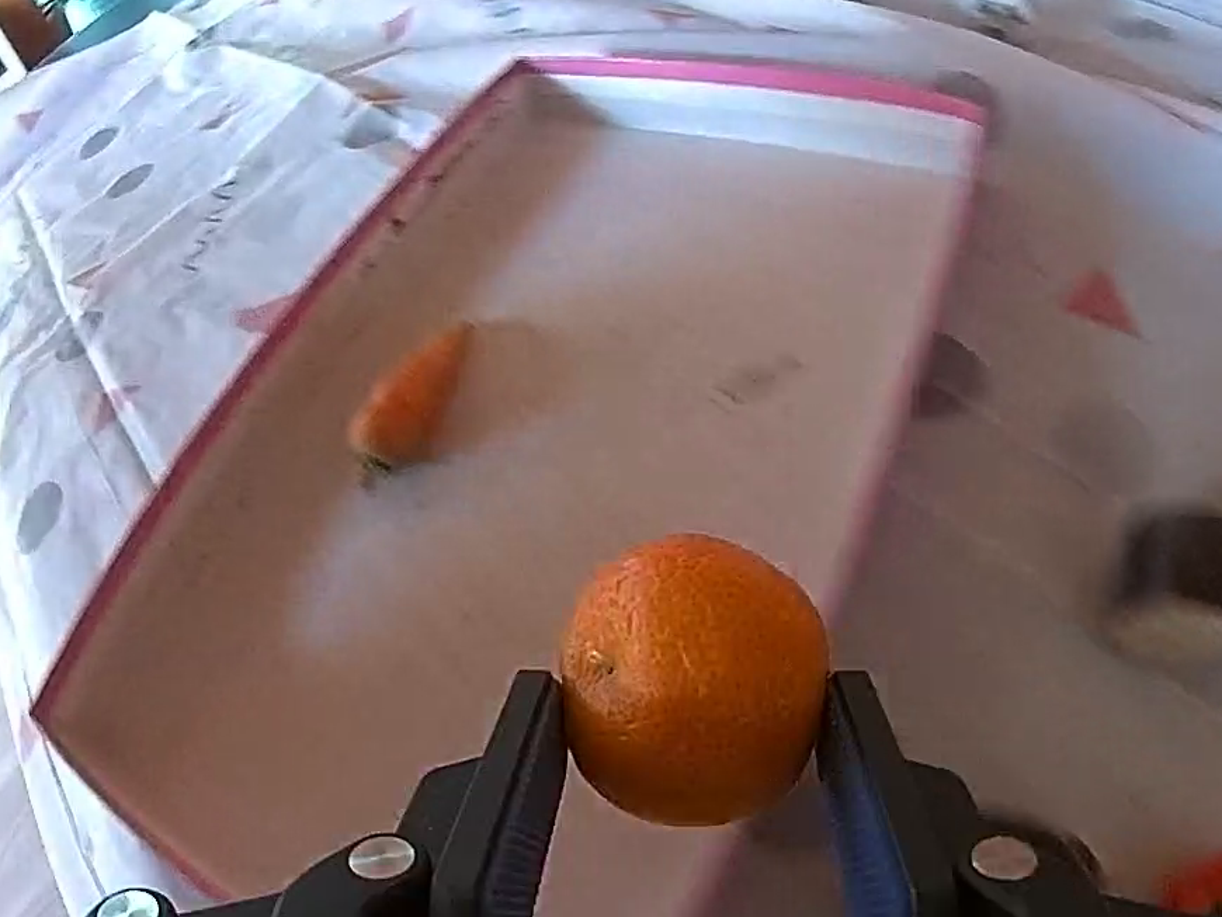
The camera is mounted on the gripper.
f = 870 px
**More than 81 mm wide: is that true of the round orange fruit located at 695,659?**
Nope.

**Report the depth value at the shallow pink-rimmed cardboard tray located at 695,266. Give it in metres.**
0.268 m.

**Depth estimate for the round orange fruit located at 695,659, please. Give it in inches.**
4.0 in.

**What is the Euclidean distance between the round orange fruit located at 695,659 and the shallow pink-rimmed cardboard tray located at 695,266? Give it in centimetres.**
18.6 cm.

